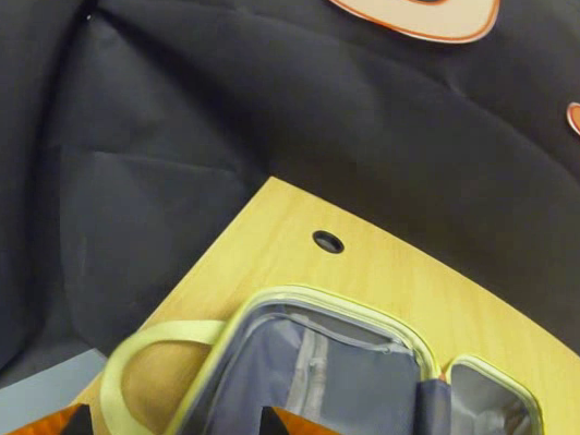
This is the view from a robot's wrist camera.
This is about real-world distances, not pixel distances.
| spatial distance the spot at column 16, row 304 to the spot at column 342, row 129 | 35.0 inches |
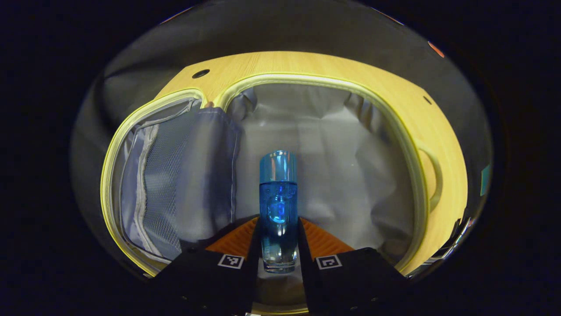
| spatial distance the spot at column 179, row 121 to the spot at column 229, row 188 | 5.5 inches |
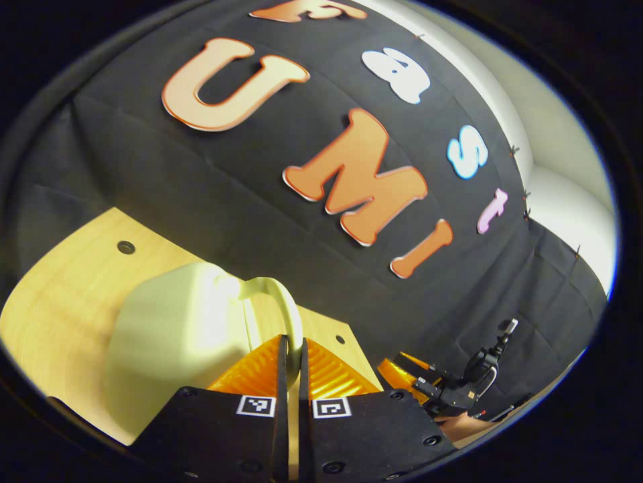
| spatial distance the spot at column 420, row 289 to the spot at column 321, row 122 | 30.7 inches |
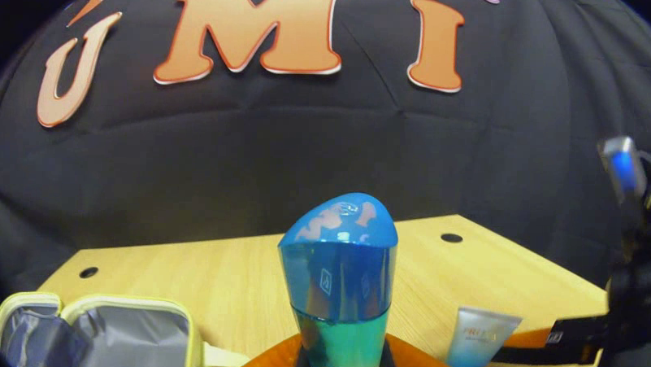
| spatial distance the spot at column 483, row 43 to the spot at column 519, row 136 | 13.8 inches |
